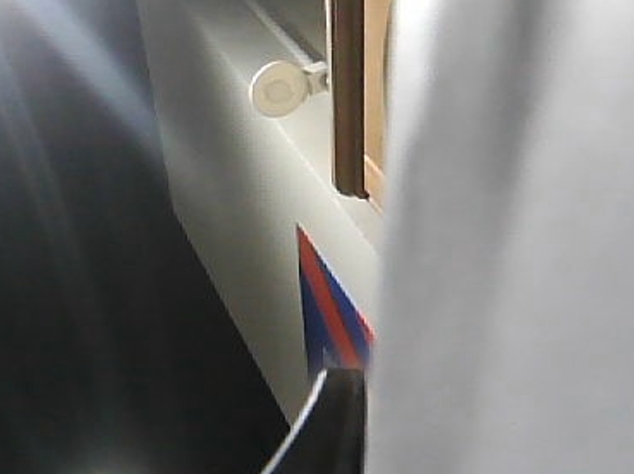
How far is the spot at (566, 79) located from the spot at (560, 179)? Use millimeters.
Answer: 8 mm.
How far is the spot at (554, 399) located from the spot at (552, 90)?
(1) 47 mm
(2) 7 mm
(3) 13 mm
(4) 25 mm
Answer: (4)
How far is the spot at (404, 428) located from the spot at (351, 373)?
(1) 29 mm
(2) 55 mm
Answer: (1)
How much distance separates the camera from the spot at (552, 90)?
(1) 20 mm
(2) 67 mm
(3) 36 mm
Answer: (2)
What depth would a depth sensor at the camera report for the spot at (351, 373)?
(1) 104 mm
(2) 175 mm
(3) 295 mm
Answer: (1)
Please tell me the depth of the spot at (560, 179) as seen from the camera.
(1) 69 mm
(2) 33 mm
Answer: (1)
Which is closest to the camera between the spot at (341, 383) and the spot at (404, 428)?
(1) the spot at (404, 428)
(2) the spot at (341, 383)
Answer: (1)
